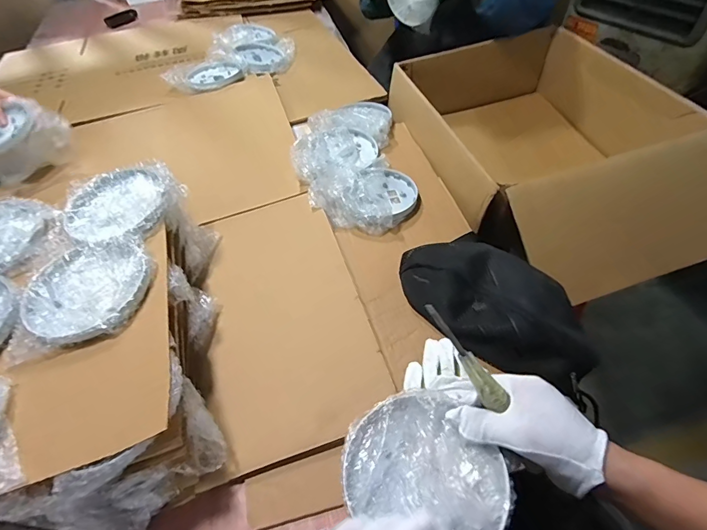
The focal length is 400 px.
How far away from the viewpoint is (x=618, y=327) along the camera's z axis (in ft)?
3.929

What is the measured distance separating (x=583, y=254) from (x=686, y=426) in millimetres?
760

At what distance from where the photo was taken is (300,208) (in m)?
0.690

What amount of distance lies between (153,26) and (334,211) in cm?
101.3

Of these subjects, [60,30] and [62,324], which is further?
[60,30]

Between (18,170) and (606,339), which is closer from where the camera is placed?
(18,170)

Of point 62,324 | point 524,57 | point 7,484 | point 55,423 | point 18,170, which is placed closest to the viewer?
point 7,484

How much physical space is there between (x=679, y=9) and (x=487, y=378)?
1.687 meters

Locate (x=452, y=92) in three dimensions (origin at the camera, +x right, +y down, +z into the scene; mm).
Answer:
(256, -447, 1031)

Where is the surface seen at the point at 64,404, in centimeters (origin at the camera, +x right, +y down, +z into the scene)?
(-28.5, 13.7, 39.1)

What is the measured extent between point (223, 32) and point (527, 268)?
0.989 meters

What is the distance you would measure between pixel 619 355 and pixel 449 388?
0.962 metres

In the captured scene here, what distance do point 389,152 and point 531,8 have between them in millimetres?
471

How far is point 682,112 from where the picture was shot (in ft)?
2.388

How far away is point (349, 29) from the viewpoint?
172.0 centimetres

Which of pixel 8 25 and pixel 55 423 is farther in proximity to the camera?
pixel 8 25

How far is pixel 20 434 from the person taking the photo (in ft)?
1.216

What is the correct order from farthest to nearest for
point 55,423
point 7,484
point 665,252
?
point 665,252
point 55,423
point 7,484

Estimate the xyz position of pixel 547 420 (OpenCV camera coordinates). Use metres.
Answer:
(0.161, 0.129, 0.329)

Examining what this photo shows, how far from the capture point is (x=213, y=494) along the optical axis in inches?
17.47

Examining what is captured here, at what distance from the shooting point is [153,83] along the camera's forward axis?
3.242 feet

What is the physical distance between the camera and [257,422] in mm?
481

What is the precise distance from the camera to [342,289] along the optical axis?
1.899ft
